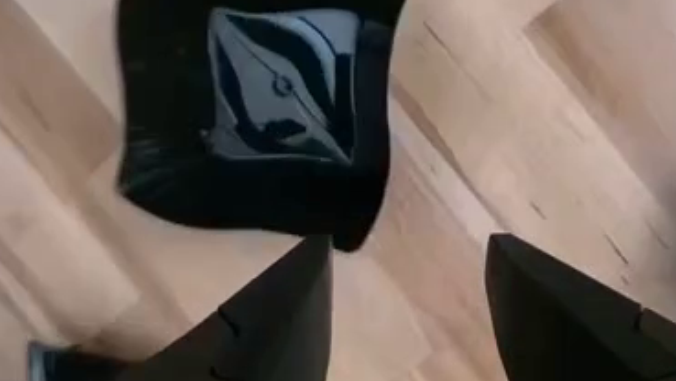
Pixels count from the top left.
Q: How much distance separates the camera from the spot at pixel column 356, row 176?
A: ~0.213 m
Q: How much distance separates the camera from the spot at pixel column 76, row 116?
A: ~0.233 m
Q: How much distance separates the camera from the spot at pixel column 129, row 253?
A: ~0.244 m
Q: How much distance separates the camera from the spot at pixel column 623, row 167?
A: ~0.192 m
